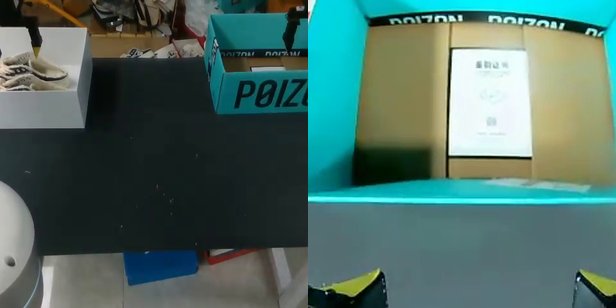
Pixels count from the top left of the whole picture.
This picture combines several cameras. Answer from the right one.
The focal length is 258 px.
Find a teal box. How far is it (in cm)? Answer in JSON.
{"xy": [323, 80], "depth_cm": 23.9}
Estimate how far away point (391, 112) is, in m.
0.343
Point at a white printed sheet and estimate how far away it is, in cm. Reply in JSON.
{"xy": [489, 102], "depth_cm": 34.8}
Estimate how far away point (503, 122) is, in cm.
34.9
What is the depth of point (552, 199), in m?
0.198
